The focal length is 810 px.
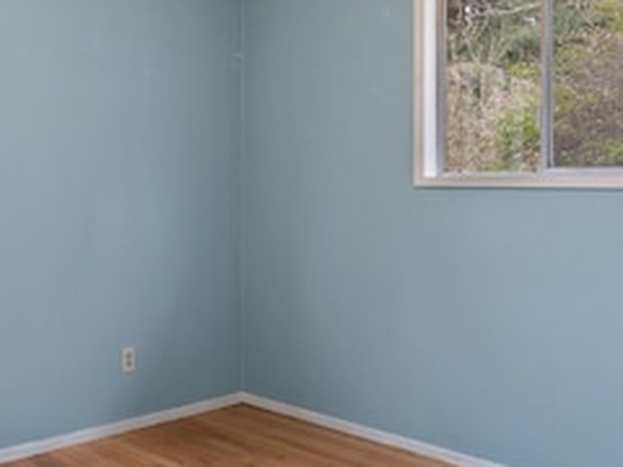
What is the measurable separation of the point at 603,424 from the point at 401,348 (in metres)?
0.91

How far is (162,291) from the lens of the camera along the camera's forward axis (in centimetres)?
426

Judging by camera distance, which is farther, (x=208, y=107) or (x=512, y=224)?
(x=208, y=107)

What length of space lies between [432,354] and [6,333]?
6.42 ft

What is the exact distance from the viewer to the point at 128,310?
4080 mm

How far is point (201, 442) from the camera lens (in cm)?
400

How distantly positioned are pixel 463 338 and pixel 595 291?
61cm

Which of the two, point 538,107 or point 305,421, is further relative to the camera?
point 305,421

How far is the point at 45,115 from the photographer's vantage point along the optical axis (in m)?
3.64

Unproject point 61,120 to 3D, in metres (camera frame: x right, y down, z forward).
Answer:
(-1.20, -0.54, 3.71)

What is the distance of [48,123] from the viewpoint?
3652 mm

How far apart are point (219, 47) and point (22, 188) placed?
1507 mm

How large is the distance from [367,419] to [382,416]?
98mm

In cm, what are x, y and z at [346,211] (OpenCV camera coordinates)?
(15, -12, 423)

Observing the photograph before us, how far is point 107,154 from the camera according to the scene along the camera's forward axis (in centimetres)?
394

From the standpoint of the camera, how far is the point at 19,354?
11.7 feet

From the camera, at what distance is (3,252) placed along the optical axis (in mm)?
3493

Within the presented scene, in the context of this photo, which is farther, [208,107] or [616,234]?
[208,107]

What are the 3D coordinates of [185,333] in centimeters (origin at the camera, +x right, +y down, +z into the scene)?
(-70, 54, 440)

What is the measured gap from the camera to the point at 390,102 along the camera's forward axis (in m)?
4.03

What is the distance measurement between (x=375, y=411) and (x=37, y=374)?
1658mm
